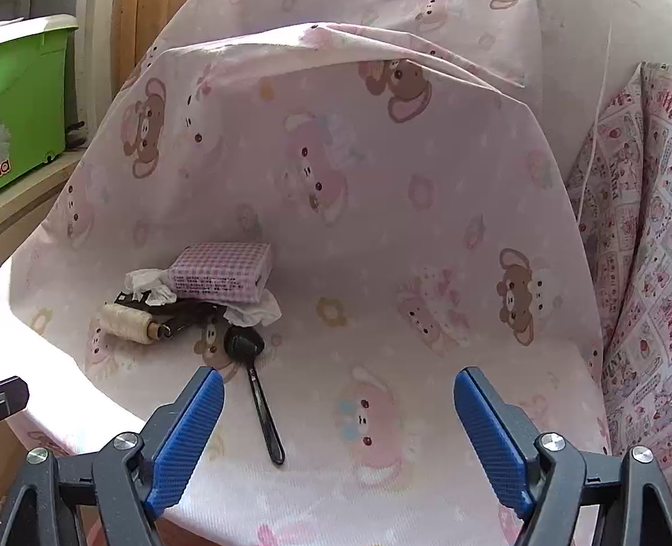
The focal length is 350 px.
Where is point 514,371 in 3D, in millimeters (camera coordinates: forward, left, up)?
(249, -147, -81)

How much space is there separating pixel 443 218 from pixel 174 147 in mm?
227

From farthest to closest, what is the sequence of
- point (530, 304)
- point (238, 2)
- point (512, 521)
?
point (238, 2) > point (530, 304) > point (512, 521)

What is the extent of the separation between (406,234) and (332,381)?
125 millimetres

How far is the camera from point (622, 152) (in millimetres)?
288

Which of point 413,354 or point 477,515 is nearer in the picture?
point 477,515

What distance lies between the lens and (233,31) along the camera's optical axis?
14.12 inches

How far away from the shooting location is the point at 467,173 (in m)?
0.24

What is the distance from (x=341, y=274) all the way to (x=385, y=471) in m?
0.16

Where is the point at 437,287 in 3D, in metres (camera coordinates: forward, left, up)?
(0.292, -0.089, -0.013)

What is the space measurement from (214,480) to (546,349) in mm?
290

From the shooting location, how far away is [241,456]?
6.88 inches

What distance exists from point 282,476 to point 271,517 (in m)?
0.03

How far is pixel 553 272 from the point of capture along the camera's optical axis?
272 millimetres

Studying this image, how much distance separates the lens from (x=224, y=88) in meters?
0.22

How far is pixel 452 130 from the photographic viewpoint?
0.22 meters

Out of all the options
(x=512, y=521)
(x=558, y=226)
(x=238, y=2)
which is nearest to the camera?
(x=512, y=521)

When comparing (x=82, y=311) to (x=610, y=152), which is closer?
(x=82, y=311)

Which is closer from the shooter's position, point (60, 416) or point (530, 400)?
point (60, 416)

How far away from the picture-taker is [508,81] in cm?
27.1

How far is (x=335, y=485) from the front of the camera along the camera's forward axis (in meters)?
0.17

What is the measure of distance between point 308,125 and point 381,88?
2.44 inches

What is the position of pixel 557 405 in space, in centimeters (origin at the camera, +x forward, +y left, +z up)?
(22.0, -17.8, -10.6)
